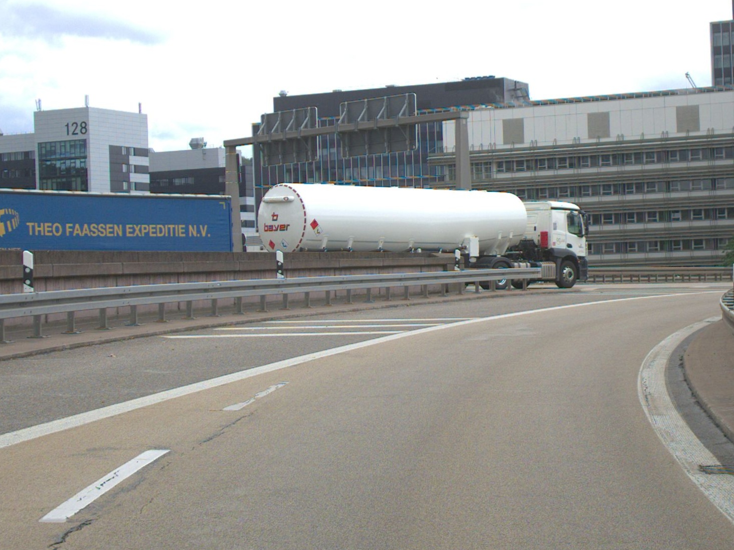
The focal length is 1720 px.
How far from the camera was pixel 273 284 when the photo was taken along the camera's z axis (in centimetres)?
3328

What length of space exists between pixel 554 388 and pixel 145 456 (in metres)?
7.22

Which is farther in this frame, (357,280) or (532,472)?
(357,280)

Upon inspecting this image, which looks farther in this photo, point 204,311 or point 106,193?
point 106,193

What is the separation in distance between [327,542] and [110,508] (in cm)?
161

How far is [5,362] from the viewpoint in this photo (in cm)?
2023

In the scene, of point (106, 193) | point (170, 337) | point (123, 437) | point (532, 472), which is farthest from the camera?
point (106, 193)

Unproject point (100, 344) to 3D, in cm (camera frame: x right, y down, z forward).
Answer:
(-366, 94, 2353)

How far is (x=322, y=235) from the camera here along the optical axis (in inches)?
2051

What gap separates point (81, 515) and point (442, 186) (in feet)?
157

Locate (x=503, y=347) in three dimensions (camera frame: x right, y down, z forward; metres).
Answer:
(1.99, 1.06, 25.14)

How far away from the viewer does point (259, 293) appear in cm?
3254

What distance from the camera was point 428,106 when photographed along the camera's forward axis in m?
73.1

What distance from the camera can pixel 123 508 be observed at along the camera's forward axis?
32.2ft

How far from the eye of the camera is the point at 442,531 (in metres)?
9.19

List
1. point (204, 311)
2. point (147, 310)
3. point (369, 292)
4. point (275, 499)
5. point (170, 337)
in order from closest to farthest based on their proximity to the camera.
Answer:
point (275, 499) → point (170, 337) → point (147, 310) → point (204, 311) → point (369, 292)

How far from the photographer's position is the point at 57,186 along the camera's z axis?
208ft

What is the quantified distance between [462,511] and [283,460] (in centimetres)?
237

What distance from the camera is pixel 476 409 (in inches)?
624

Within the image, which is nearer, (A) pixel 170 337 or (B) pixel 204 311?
(A) pixel 170 337

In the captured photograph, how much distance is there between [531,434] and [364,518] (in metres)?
4.53

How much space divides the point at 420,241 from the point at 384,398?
3861cm

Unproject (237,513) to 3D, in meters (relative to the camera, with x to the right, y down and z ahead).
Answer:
(-0.73, 1.34, 9.72)
